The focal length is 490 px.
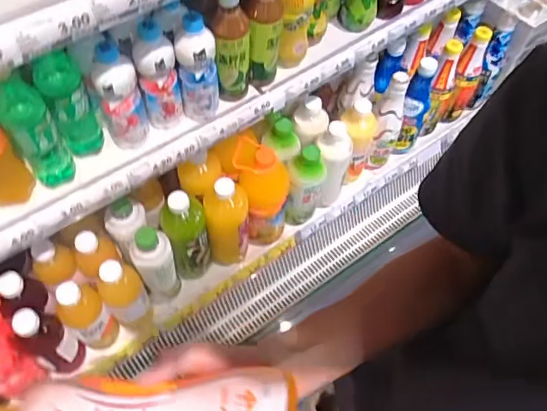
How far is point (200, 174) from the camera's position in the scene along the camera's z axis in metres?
1.017

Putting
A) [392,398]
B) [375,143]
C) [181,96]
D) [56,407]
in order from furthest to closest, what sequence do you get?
[375,143]
[181,96]
[392,398]
[56,407]

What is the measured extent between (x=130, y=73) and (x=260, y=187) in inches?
15.60

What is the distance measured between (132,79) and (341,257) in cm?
75.0

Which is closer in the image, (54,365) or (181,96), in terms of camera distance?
(181,96)

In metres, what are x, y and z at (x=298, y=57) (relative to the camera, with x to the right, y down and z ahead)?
(0.045, -0.268, 0.874)

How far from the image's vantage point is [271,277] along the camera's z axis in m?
1.197

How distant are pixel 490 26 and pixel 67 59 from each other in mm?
951

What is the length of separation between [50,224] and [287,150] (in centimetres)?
49.4

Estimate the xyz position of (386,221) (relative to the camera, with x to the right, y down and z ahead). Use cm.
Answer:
(29.5, 4.1, 129.9)

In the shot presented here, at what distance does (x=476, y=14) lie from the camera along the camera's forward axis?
118.1 centimetres

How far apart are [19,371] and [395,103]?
0.899m

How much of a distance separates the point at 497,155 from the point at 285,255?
88.4cm

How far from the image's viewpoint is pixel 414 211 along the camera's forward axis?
1.317 metres

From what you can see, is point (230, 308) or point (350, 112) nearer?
point (350, 112)

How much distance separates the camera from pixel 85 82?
2.286ft

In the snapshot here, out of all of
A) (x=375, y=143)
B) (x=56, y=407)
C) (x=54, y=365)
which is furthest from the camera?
(x=375, y=143)

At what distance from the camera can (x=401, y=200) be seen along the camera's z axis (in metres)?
1.317

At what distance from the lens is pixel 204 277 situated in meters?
1.122

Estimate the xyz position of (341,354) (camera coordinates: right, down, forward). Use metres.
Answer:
(0.059, 0.131, 0.438)

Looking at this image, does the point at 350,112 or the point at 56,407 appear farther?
the point at 350,112

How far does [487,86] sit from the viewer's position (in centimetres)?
126.8

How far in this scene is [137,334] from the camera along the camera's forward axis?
1.025 metres
